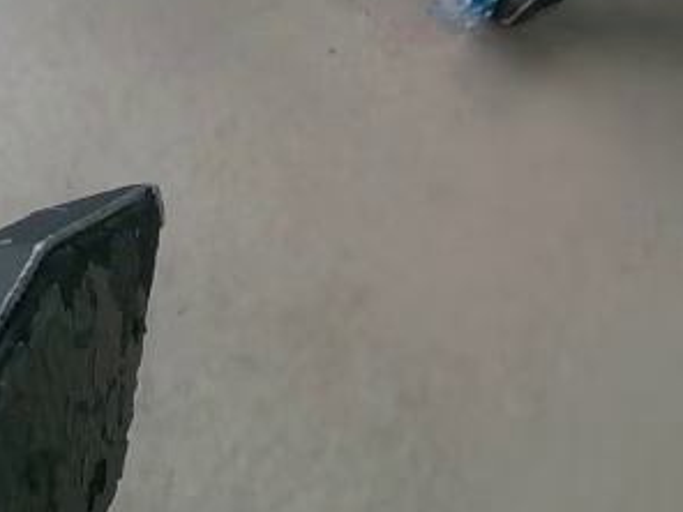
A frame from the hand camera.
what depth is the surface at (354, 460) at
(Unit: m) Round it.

It's about 0.18 m away.

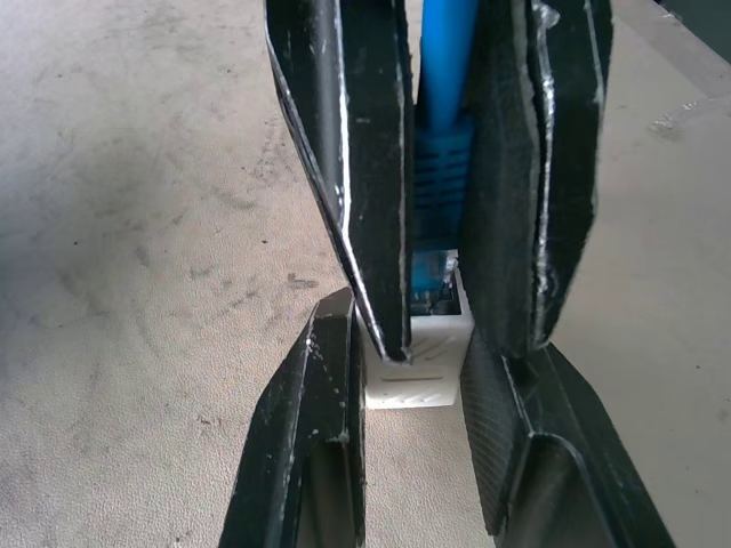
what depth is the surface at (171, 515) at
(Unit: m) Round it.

It's about 0.10 m away.

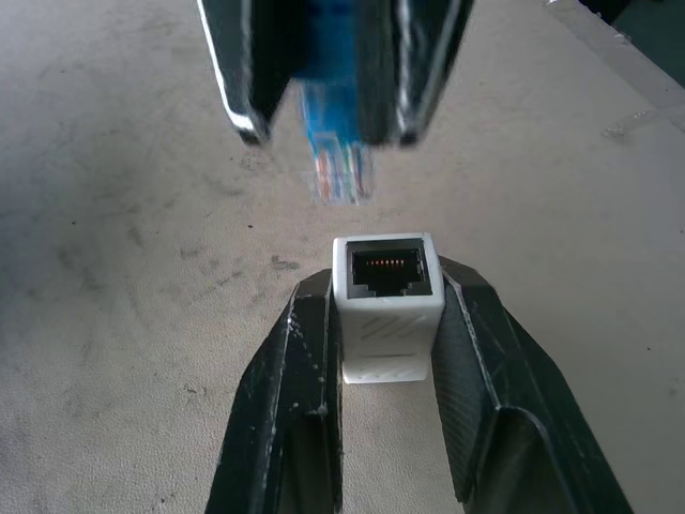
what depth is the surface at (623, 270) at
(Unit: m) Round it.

It's about 0.12 m away.

